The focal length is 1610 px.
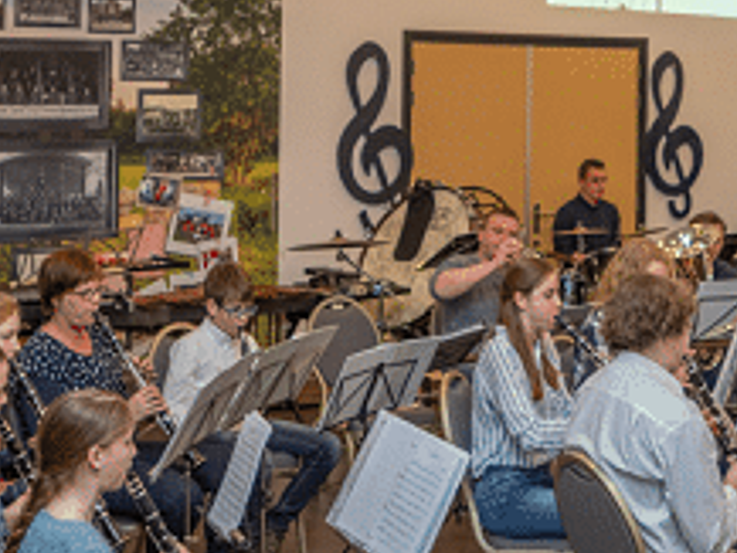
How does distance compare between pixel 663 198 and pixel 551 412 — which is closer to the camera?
pixel 551 412

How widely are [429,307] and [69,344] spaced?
12.9 ft

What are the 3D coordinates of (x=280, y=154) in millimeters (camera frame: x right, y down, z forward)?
(-539, -763, 10191)

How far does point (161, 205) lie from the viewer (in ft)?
32.3

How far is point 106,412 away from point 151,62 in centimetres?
649

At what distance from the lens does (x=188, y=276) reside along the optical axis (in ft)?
32.0

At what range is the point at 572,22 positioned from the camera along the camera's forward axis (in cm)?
1116

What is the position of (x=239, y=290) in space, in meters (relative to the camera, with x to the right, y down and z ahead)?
(-0.47, 0.05, 6.10)

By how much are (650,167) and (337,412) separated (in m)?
6.48

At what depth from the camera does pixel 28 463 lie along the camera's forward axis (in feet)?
17.7

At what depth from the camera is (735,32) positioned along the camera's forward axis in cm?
1180

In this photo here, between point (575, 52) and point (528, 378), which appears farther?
point (575, 52)

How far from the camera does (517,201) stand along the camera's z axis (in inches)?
433

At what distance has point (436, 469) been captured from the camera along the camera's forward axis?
3.70m

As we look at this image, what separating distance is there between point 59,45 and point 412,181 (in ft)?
7.93

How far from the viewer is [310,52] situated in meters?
10.2

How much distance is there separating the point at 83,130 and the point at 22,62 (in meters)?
0.52

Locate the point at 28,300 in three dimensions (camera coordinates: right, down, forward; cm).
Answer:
(-166, 11, 826)

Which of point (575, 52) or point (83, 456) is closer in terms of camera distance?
point (83, 456)

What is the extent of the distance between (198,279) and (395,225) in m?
1.21

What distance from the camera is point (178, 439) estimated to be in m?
5.04

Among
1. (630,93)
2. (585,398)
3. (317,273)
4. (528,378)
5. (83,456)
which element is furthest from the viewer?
(630,93)

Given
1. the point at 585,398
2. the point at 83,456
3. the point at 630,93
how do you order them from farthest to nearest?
the point at 630,93
the point at 585,398
the point at 83,456
